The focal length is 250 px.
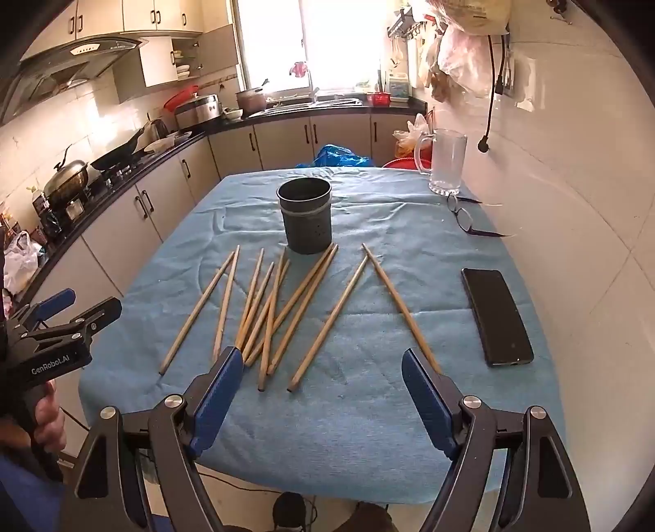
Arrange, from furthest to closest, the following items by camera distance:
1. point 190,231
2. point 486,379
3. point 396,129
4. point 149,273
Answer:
point 396,129 > point 190,231 > point 149,273 > point 486,379

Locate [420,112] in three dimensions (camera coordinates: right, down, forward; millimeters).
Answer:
(572, -1000, 1146)

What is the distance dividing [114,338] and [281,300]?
0.29 metres

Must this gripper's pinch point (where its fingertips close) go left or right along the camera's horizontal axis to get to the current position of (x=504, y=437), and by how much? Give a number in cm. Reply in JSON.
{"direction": "right", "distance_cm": 6.0}

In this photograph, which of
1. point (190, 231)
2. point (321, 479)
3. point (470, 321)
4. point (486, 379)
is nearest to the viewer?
point (321, 479)

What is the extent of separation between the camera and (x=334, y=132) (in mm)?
1331

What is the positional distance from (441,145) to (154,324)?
0.65 metres

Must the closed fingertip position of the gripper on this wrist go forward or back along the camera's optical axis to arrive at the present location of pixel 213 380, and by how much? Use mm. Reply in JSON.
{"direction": "back", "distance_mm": 42}

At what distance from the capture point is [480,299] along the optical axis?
29.6cm

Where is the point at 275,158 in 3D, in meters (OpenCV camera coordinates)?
(-0.314, -0.821, 1.490)

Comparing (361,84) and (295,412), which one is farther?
(361,84)

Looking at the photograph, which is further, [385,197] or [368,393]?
[385,197]

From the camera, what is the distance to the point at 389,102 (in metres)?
1.24

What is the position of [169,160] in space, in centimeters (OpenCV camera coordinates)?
(-84.4, -67.4, 107.6)

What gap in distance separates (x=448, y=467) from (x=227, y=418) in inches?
8.90

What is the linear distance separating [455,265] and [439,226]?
10.6 cm

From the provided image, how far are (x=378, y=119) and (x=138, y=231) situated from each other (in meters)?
1.43

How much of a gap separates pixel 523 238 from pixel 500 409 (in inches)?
18.07

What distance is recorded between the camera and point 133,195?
2.851 feet

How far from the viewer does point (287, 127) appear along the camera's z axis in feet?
4.36

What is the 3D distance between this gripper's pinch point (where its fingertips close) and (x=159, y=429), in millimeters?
90

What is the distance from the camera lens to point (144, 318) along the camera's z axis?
12.87 inches

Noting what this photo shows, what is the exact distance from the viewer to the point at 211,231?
479mm

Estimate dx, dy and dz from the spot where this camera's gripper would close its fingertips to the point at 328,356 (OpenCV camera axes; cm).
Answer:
(0.5, 4.6, 14.3)

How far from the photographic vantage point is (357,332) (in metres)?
0.29

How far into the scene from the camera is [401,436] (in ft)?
0.66

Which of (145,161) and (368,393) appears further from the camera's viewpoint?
(145,161)
